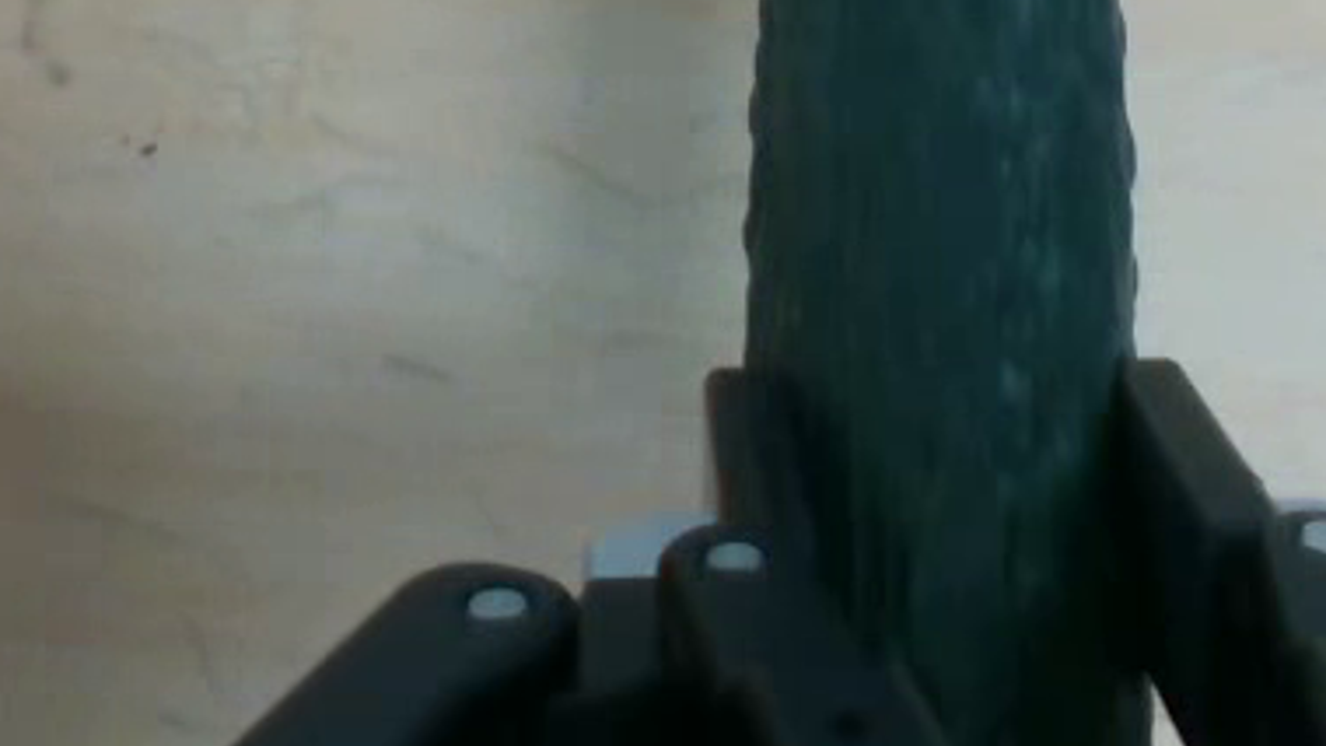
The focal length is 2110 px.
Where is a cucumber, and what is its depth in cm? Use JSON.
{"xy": [939, 71], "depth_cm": 18.9}
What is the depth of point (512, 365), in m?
0.300
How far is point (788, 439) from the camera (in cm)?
17.9
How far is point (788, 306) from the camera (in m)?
0.191
